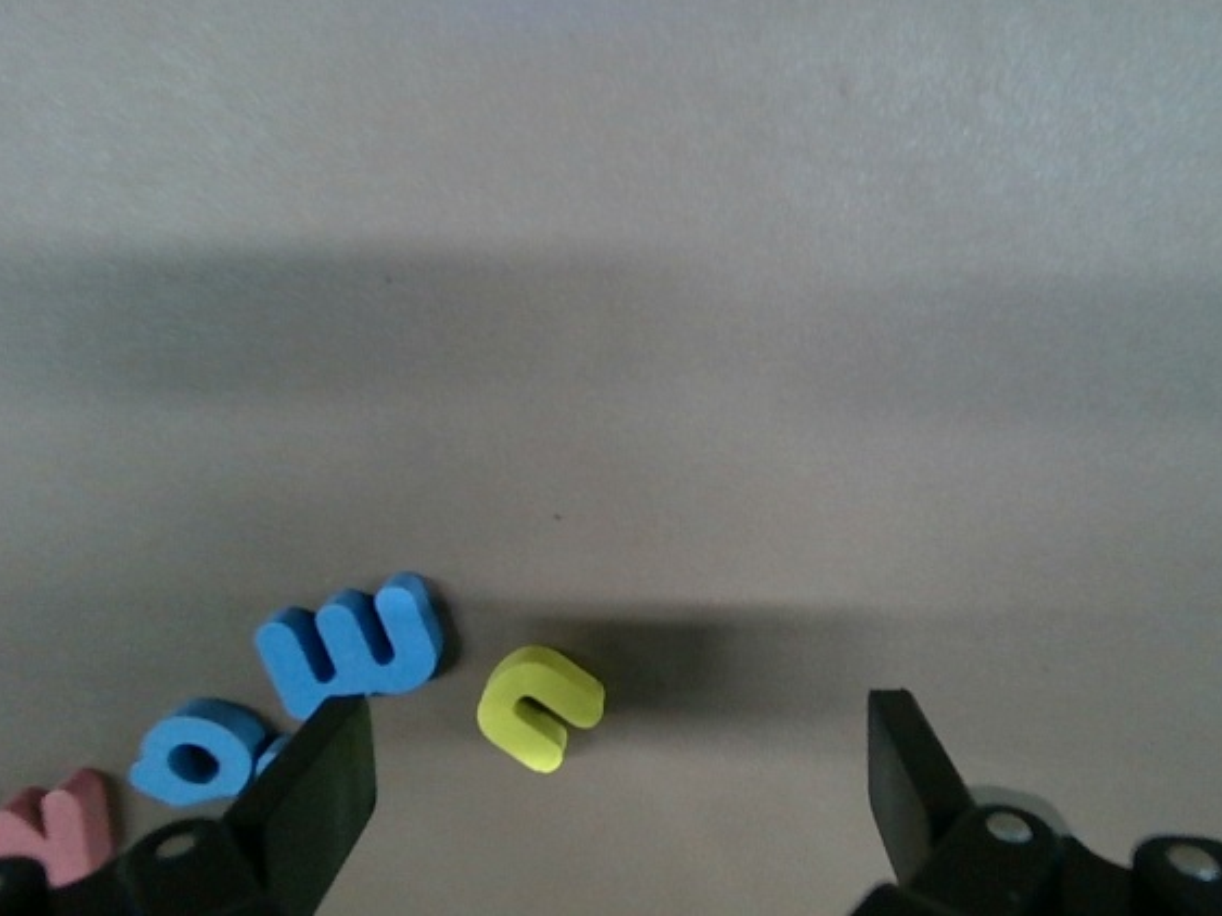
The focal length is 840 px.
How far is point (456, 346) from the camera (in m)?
0.175
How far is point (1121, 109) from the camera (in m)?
0.169
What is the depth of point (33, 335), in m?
0.172
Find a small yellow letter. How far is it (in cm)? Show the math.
Location: (543, 706)
Edge pixels: (505, 753), (570, 661)
Size in pixels = sqrt((570 - 505)**2 + (753 - 661)**2) = 113 px
Physical size ~ 2.5 cm
Depth = focal length * physical size / size in pixels = 840 * 2.5 / 113 = 18.6 cm
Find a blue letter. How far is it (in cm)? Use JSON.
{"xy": [354, 647], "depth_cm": 18.0}
